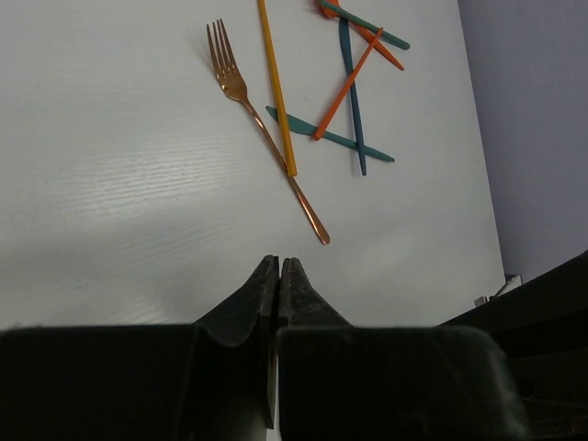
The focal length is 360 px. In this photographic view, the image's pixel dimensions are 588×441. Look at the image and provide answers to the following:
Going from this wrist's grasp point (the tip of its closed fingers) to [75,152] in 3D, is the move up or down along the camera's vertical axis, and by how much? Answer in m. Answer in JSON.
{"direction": "up", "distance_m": 0.060}

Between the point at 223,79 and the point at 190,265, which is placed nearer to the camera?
the point at 190,265

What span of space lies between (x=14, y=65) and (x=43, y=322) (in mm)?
142

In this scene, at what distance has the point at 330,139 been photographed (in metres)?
0.36

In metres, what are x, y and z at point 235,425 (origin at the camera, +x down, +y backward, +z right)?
(0.034, -0.061, -0.010)

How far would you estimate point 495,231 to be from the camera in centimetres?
65.2

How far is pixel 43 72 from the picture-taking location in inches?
8.07

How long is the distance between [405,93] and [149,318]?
411mm

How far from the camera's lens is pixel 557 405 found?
0.479ft

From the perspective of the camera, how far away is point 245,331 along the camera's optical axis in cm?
7.5

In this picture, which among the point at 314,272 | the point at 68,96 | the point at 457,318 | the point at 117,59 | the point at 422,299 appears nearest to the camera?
the point at 457,318

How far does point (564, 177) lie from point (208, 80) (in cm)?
63.0

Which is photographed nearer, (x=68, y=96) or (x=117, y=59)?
(x=68, y=96)

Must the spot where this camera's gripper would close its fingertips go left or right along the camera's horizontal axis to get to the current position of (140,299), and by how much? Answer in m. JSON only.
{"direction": "left", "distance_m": 0.096}

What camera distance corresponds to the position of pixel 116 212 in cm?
22.6

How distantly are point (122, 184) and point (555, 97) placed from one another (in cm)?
68.4

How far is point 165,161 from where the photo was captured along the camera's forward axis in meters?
0.25

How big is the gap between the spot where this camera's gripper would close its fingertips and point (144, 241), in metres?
0.13

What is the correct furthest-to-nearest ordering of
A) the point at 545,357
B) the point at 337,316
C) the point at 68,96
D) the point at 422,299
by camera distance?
the point at 422,299 → the point at 68,96 → the point at 545,357 → the point at 337,316

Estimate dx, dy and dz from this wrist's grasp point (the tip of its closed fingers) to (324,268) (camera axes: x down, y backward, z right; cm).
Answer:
(2.5, -19.9, 3.3)

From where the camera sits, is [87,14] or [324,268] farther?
[324,268]

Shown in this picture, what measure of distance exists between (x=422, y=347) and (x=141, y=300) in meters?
0.23

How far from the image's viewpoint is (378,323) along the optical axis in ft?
1.31

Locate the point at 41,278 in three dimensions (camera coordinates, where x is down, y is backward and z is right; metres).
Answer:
(0.029, -0.198, -0.142)

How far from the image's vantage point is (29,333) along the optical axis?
3.4 centimetres

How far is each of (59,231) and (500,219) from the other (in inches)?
28.90

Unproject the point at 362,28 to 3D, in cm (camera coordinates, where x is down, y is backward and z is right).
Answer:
(-22.7, -41.1, 7.6)
